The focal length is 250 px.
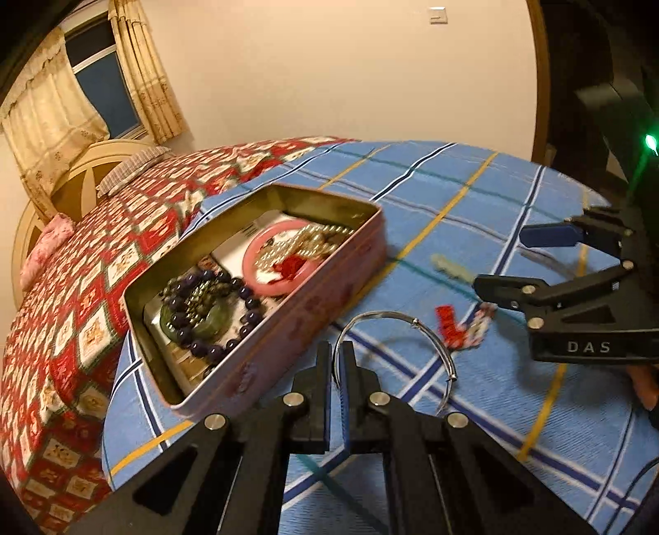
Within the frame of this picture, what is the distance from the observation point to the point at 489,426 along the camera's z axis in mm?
104

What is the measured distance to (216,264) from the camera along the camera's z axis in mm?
241

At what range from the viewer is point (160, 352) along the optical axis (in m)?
0.172

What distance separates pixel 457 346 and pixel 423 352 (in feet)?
0.074

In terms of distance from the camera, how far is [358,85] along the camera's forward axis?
1.038 m

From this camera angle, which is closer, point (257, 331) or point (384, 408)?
point (384, 408)

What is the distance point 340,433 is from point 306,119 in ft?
5.754

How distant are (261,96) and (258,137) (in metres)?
0.401

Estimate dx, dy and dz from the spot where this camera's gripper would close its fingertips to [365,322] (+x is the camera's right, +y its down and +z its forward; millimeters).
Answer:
(23, -8, 41)

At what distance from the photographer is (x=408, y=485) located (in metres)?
0.043

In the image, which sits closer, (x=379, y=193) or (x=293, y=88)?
(x=379, y=193)

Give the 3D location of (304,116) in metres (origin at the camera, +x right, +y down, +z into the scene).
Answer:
(-0.178, -1.102, 1.401)

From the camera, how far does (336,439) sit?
4.77 inches

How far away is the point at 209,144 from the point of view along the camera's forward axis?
191.3 cm

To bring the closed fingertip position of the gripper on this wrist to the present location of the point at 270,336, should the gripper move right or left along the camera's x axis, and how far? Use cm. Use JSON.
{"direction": "left", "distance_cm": 3.3}

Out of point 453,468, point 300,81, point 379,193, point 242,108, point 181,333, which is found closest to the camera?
point 453,468

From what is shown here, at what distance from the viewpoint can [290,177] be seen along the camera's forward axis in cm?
34.7

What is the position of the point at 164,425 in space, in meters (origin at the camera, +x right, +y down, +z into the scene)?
(-0.119, 0.101, 0.130)

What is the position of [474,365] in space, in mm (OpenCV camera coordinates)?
(87, 50, 132)

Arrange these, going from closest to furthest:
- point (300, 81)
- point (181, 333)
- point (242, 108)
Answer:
point (181, 333)
point (300, 81)
point (242, 108)

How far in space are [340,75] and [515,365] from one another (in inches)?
59.33

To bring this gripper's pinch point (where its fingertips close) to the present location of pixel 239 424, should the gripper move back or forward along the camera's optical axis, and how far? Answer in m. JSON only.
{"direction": "back", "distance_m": 0.062}

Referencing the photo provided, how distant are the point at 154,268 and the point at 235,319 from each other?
0.320 ft

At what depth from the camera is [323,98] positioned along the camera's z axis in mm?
1221

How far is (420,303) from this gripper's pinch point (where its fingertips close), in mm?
79

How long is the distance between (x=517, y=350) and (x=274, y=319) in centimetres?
15.4

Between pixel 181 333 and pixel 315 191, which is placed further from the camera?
pixel 315 191
